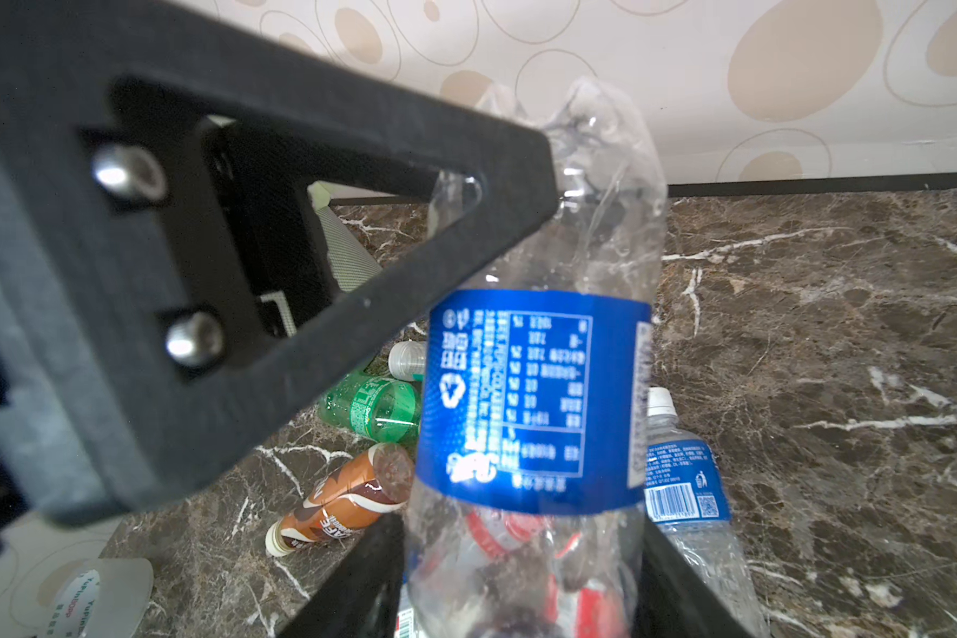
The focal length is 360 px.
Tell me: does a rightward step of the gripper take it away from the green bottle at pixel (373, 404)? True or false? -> True.
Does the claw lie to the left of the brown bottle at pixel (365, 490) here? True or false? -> False.
